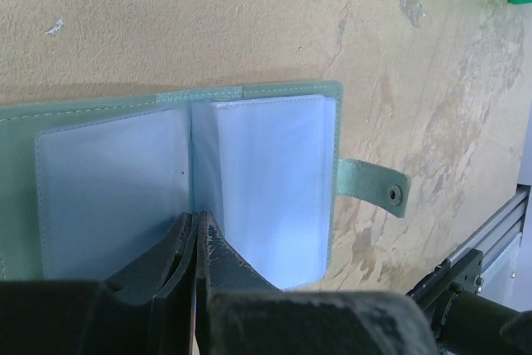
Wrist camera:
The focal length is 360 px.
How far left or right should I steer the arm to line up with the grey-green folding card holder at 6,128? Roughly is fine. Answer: It's 6 cm left.
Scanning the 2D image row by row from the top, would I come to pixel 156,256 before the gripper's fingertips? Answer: No.
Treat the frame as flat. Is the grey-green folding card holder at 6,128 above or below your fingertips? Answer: The grey-green folding card holder at 6,128 appears above the fingertips in the frame.
